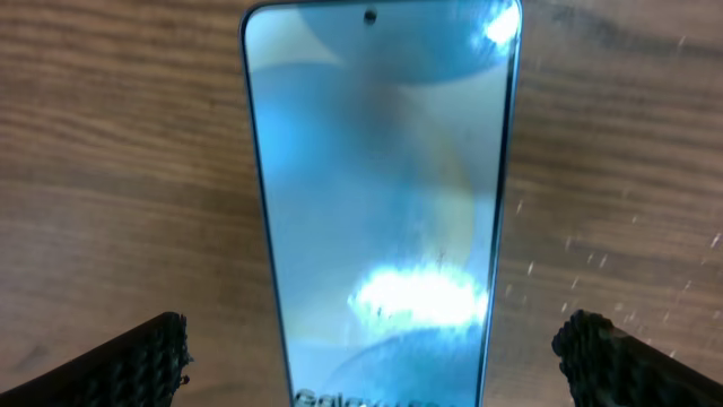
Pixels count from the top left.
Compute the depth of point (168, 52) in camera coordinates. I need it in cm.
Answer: 11.7 centimeters
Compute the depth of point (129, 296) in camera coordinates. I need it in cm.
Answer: 15.6 centimeters
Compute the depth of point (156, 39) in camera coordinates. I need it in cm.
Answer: 11.6 centimeters
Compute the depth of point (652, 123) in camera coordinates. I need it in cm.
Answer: 10.3 centimeters
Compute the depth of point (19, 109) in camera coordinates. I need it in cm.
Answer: 13.2 centimeters
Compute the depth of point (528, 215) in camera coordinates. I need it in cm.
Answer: 11.7 centimeters
